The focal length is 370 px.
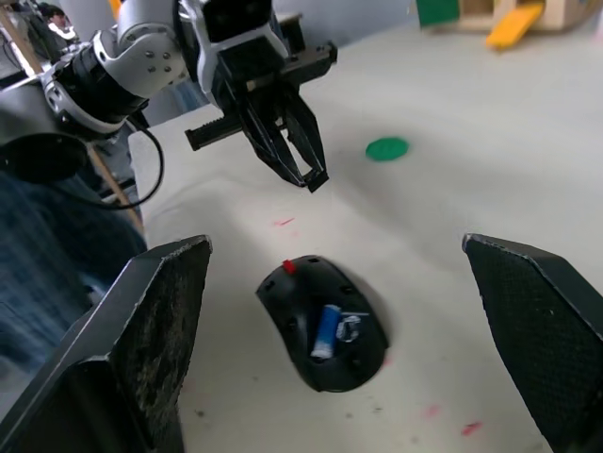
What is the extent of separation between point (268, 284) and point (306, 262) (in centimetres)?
3.1

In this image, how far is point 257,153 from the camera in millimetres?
233

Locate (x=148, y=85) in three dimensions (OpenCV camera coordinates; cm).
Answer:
(-12.2, -11.0, 29.2)

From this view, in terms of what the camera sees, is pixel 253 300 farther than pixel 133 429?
Yes

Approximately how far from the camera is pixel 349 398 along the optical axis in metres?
0.205

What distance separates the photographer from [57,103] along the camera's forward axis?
296mm

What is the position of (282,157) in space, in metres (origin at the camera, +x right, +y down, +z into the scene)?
(-0.011, -0.039, 0.216)

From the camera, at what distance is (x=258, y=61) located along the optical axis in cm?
23.2

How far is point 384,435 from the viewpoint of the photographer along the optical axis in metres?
0.184

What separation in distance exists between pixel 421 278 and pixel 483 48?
50.8 centimetres

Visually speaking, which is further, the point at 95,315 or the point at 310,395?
the point at 310,395

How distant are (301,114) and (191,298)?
6.70 inches

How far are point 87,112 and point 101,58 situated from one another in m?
0.050

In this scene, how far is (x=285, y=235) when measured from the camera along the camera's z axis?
33.6 centimetres

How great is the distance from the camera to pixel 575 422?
0.062 m

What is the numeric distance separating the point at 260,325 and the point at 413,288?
11.1 cm

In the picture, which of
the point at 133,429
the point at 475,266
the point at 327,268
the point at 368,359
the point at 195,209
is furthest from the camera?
the point at 195,209

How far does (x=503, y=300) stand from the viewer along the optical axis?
83 mm

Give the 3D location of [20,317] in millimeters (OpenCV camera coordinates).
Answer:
(-530, 178, 686)

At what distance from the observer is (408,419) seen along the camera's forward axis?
0.187m

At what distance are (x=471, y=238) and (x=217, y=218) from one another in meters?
0.324

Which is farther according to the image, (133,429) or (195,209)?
(195,209)

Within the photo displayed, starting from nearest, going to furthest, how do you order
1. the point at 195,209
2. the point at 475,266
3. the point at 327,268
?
the point at 475,266 → the point at 327,268 → the point at 195,209
